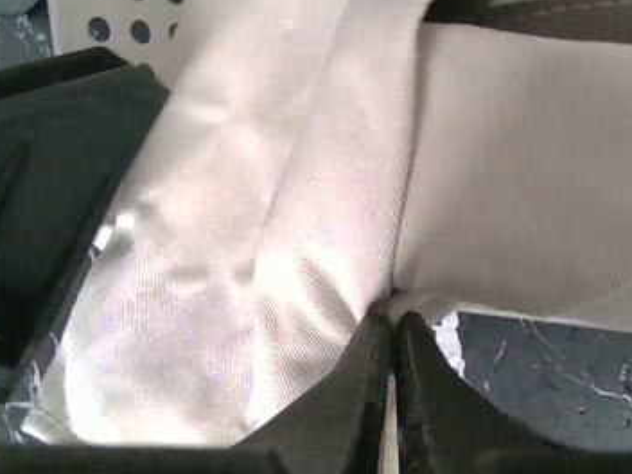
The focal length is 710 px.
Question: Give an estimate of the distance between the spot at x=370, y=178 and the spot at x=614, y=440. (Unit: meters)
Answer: 0.143

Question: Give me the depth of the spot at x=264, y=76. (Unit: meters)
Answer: 0.183

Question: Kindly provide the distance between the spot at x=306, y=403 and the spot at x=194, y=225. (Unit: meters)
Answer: 0.106

